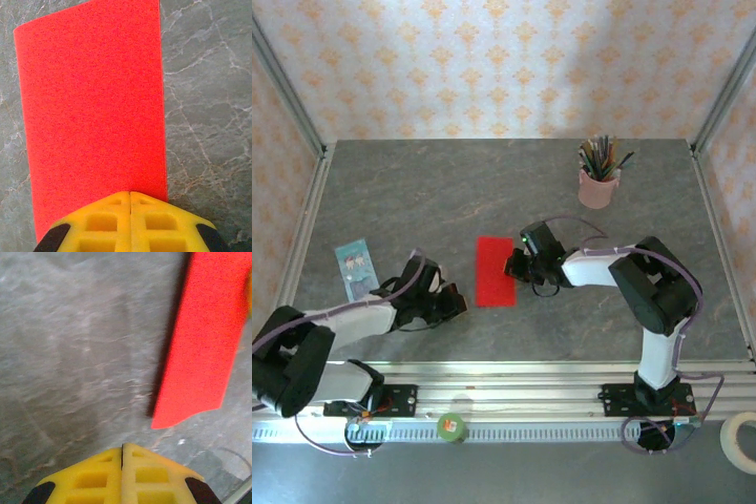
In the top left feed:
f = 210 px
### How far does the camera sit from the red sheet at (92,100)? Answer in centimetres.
8.3 cm

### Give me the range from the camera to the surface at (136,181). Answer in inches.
2.9 in

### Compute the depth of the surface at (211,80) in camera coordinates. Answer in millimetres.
54 mm

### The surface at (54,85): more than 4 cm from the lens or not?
yes

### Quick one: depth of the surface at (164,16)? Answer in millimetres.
60 mm

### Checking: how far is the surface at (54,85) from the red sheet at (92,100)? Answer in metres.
0.025 m

